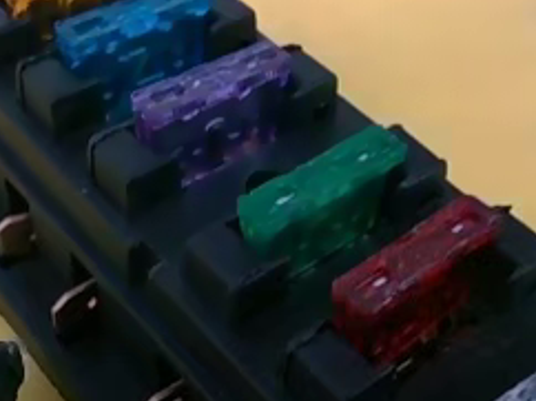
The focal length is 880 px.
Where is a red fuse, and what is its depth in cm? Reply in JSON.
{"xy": [395, 302], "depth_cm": 7.9}
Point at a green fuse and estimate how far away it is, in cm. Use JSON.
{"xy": [311, 213], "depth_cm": 8.7}
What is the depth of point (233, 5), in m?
0.11
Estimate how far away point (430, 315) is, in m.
0.08
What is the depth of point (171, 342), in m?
0.09
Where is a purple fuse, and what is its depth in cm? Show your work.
Position in the image: (211, 114)
Edge pixels: (200, 64), (236, 155)
Span in the image = √((236 − 200)² + (155 − 64)²) = 98 px
Real span ≈ 1.1 cm
Depth = focal length × real span ÷ span in the image = 880 × 1.1 ÷ 98 = 9.9 cm
